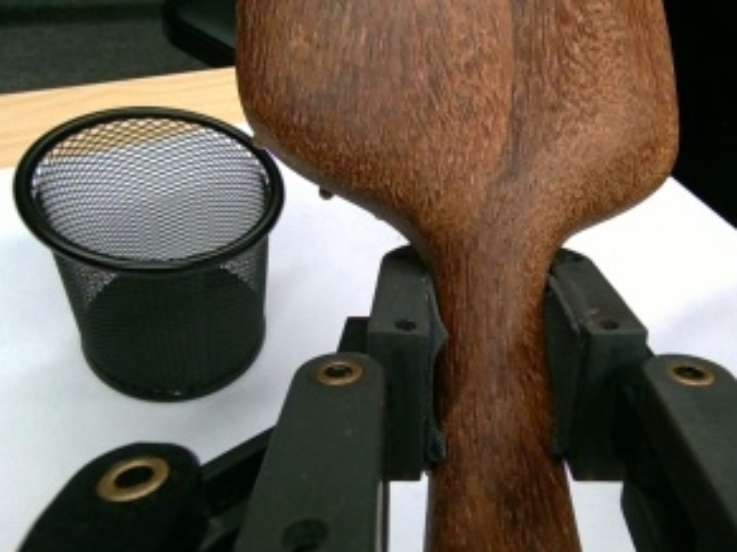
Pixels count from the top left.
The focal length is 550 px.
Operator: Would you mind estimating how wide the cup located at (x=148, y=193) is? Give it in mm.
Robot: Around 87 millimeters across.
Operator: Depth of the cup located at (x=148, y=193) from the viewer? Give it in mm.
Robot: About 241 millimeters.
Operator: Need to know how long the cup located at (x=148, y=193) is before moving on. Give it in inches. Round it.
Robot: I make the cup located at (x=148, y=193) about 5 inches.
